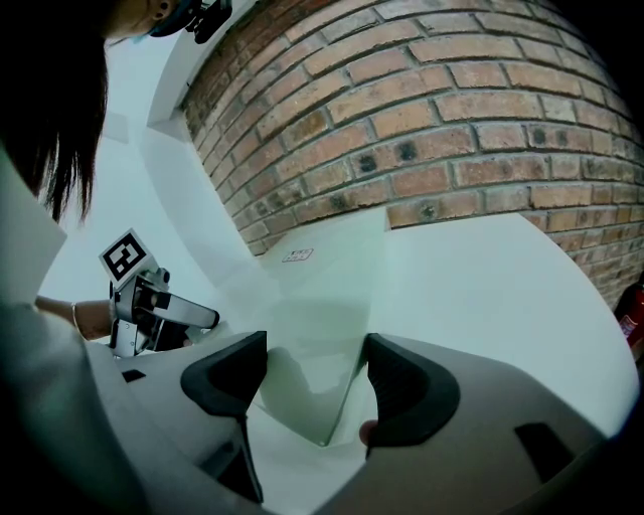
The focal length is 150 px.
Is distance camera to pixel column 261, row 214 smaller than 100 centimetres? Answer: Yes
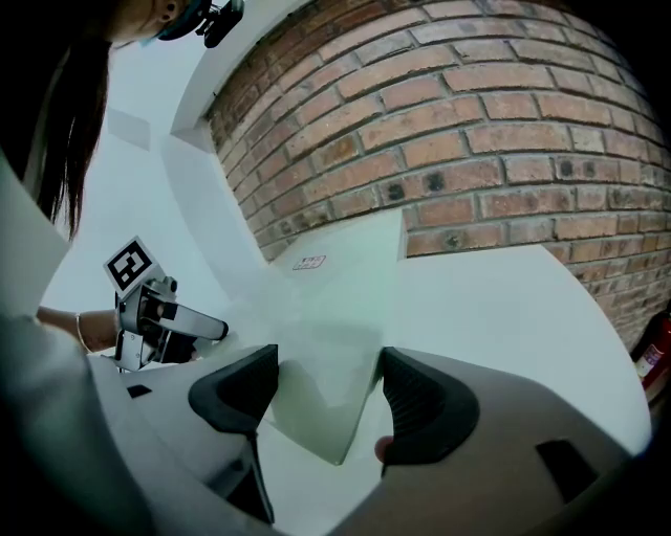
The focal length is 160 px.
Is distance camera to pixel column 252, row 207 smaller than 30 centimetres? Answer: No
